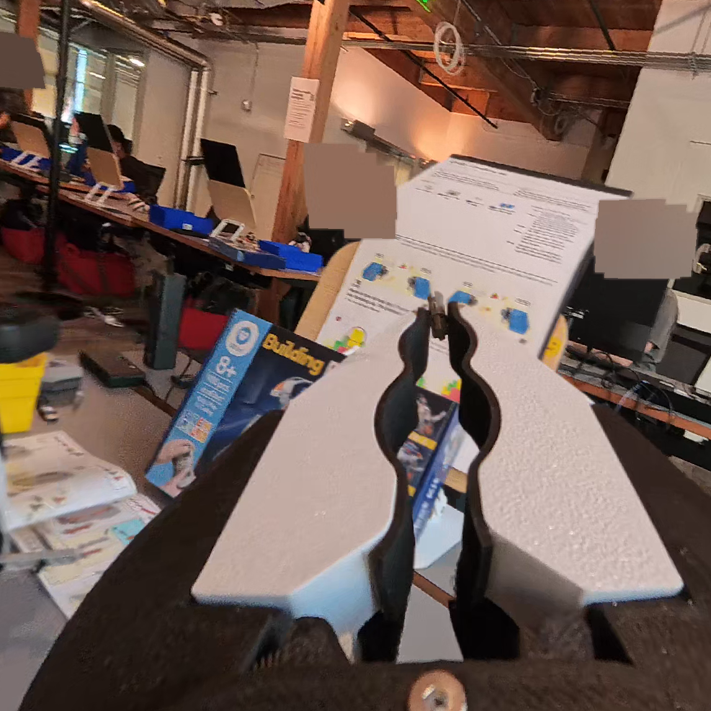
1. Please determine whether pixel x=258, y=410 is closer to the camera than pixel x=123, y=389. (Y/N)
Y.
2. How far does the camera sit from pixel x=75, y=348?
The depth is 300.3 centimeters.
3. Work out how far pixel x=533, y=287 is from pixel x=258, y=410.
I'd say 33.6 centimeters.
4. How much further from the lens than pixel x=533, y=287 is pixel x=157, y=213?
My estimate is 263.9 centimeters.
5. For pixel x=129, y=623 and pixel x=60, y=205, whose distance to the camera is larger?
Pixel x=60, y=205, I'd say.
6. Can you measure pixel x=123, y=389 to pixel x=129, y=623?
About 91.0 centimeters.
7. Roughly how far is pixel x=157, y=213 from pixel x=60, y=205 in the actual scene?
Somewhere around 115.7 centimeters.
